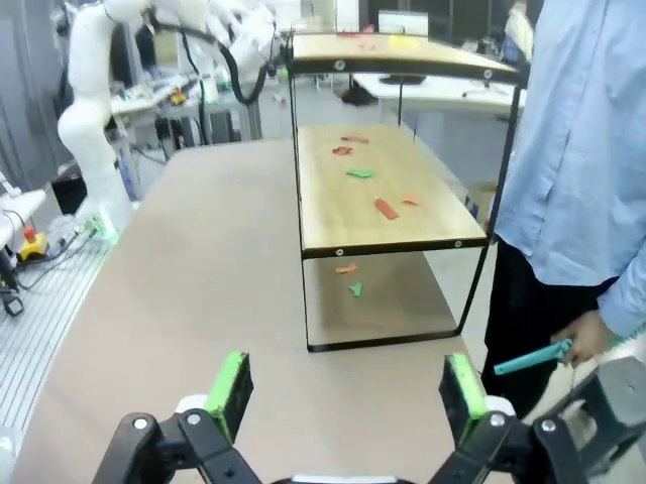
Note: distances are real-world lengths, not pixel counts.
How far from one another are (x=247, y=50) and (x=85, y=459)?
94.0 cm

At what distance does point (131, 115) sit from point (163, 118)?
0.744 feet

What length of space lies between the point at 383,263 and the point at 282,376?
0.264m

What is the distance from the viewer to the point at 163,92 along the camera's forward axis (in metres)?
2.295

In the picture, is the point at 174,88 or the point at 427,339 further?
the point at 174,88

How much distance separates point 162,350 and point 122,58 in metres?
4.892

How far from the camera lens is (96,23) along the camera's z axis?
642 millimetres

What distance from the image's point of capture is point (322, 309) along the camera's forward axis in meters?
0.520

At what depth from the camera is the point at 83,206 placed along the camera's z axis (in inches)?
35.92

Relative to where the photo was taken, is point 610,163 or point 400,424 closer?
point 400,424

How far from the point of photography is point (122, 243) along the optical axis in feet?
2.221

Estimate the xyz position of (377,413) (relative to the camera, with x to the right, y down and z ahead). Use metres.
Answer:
(0.062, 0.184, 0.380)

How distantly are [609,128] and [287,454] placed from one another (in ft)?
1.961

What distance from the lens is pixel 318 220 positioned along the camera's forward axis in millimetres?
406

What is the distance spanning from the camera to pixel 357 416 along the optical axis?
0.378 metres

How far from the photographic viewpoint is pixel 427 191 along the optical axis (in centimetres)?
46.0

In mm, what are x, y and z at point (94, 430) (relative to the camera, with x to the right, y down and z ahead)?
(-280, 221, 350)

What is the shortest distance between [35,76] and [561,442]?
14.839 ft

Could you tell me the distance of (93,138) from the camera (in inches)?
29.87

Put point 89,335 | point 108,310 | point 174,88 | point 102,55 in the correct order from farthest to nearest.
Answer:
point 174,88 > point 102,55 > point 108,310 > point 89,335

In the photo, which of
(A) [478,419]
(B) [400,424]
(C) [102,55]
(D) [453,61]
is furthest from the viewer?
(C) [102,55]

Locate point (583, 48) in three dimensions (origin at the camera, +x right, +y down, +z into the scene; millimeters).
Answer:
(419, -323, 408)
